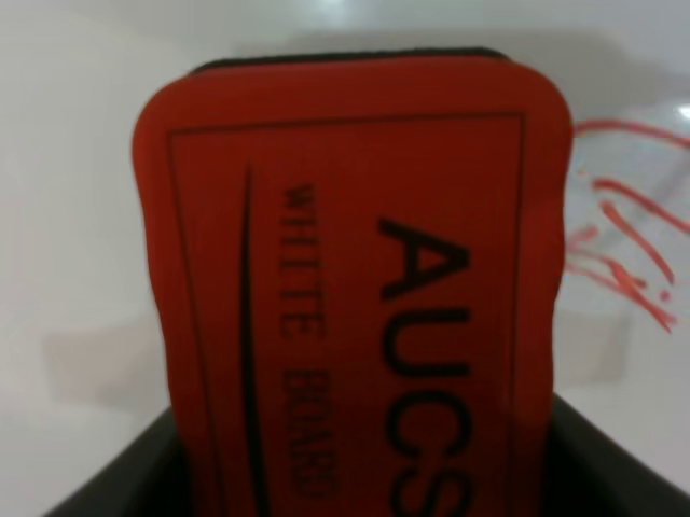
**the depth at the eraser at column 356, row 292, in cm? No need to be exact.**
Maybe 9cm.

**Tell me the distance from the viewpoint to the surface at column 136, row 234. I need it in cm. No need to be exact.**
19cm, roughly.

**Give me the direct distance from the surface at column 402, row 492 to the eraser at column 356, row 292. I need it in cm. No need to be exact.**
Straight line: 3cm.

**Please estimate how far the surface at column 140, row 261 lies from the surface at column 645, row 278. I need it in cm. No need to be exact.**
I get 16cm.

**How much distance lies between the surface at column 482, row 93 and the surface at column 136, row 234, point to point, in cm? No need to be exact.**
Estimated: 13cm.

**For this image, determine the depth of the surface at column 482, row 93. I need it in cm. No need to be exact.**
The surface at column 482, row 93 sits about 8cm away.

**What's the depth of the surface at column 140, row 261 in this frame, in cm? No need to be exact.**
That's 19cm.

